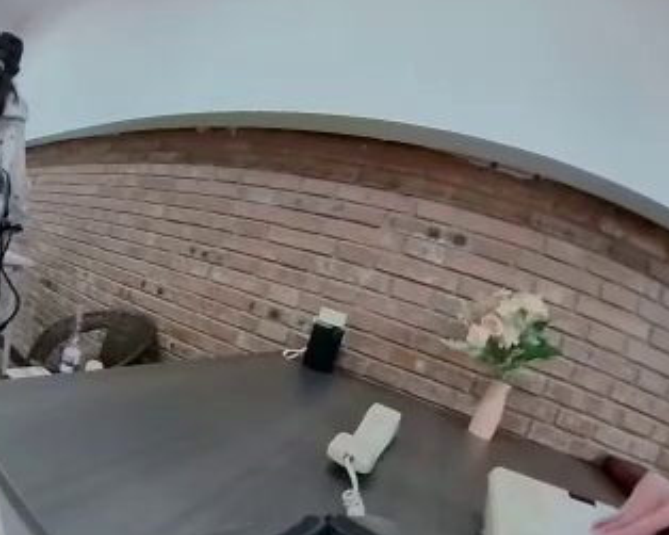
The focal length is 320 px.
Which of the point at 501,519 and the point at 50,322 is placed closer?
the point at 501,519

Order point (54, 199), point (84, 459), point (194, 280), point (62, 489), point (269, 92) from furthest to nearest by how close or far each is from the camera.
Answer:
point (54, 199), point (194, 280), point (269, 92), point (84, 459), point (62, 489)

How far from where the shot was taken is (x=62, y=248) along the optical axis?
1.447 meters

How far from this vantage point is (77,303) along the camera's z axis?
1.321m

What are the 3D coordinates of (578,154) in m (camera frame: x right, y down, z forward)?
(0.575, -0.299, 0.686)

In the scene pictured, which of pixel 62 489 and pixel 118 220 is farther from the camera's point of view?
pixel 118 220

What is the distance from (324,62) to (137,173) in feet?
3.052

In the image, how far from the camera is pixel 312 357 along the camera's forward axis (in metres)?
0.778

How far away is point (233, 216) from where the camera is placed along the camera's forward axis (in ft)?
3.606

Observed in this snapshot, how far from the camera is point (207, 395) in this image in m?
0.404

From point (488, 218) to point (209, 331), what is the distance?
934 millimetres

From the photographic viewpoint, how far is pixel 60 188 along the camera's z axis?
1.560 m

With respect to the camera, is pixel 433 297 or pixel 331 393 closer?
pixel 331 393

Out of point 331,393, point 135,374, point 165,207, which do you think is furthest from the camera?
point 165,207

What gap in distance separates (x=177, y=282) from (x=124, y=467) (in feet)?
3.349

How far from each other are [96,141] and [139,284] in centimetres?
94.6

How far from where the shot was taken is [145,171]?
1.301 metres

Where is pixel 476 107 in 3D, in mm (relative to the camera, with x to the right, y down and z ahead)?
(350, -414, 779)

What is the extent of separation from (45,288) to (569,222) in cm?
236.1

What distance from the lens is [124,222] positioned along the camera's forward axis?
1.288m

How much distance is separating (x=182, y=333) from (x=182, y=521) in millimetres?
1015

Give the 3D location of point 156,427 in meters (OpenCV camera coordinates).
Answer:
(-0.187, 0.158, 0.275)

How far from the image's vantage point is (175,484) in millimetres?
199
